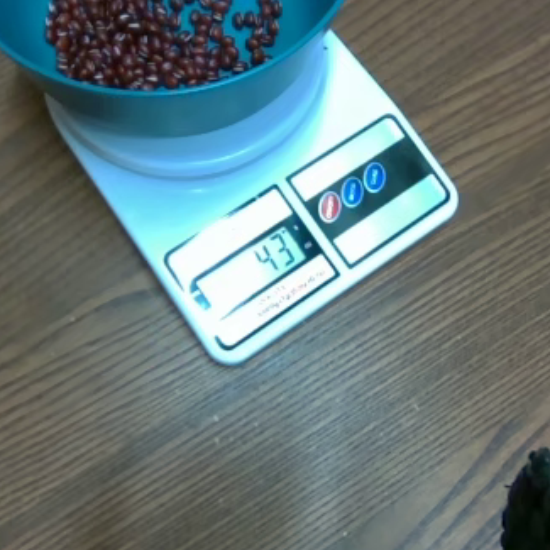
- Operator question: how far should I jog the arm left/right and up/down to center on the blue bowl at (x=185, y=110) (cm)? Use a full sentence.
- The lateral and vertical move bringing the gripper in line with the blue bowl at (x=185, y=110) is 2.8 cm to the left and 4.3 cm up.
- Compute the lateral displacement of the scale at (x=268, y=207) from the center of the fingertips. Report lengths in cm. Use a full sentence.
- Taken left-right from the claw, the scale at (x=268, y=207) is located 0.5 cm to the right.
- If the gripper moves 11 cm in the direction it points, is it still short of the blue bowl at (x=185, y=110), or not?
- Yep
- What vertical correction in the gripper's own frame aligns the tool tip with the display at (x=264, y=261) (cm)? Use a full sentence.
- The up/down offset of the display at (x=264, y=261) from the tool axis, in the gripper frame, is 3.0 cm down.
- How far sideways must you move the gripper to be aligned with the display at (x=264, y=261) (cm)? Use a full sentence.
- The lateral shift required before the jaws line up with the display at (x=264, y=261) is 0.4 cm to the right.
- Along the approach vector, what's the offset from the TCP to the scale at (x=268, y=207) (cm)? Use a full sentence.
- Looking down the gripper's axis, the fingertips are behind the scale at (x=268, y=207) by 19.1 cm.
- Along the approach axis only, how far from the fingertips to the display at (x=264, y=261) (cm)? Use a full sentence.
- Only counting the approach direction, the display at (x=264, y=261) is forward of the fingertip plane by 17.6 cm.
